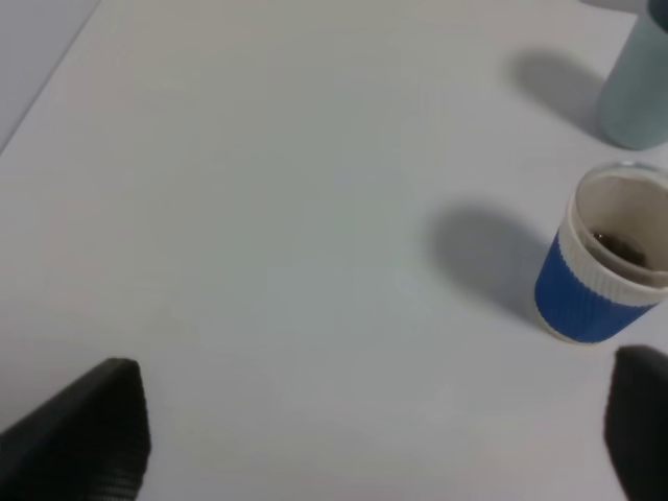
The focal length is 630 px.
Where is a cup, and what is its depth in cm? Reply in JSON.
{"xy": [603, 273], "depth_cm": 29.6}
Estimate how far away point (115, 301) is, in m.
0.365
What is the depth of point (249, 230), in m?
0.405
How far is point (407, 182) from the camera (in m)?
0.440
